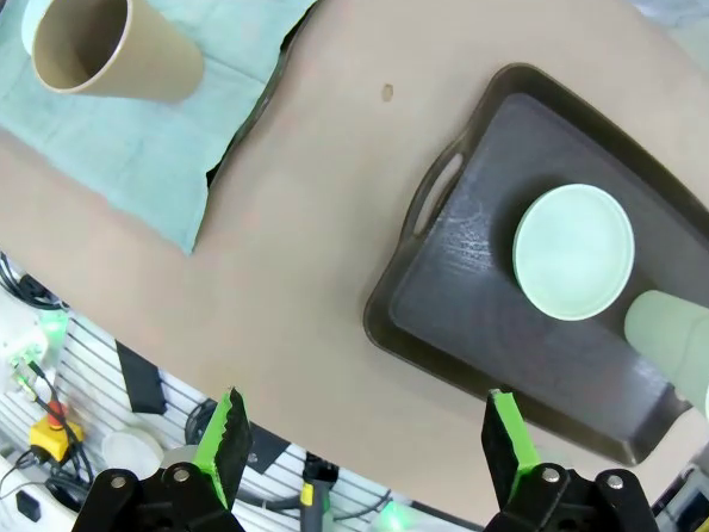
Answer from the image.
Give the depth of the spot at pixel (x=156, y=385) relative to the camera. -> About 0.589 metres
Give me the range from the camera to the spot at pixel (x=193, y=430). -> About 0.593 metres
Work out how far the spot at pixel (x=19, y=51) is from the camera's viewpoint. -> About 0.354 metres
distance the spot at pixel (x=558, y=210) and the spot at pixel (x=200, y=134) -> About 0.322 metres
